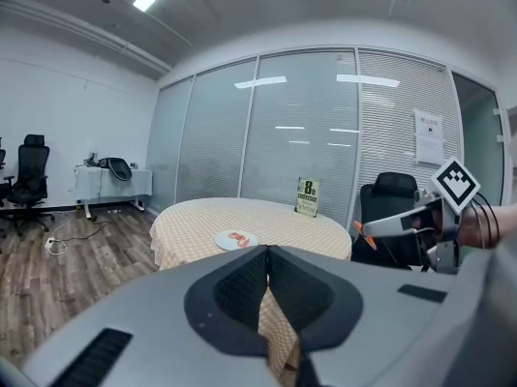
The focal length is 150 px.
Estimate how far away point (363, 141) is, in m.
1.092
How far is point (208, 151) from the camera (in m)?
1.725
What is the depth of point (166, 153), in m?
2.089
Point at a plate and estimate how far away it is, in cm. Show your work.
Position in the image: (236, 240)
Edge pixels: (215, 240), (258, 240)
Size in the image = 258 - 215 = 43 px
Physical size ≈ 15.1 cm
Distance from the camera = focal length × physical size / size in the image = 150 × 15.1 / 43 = 52.7 cm
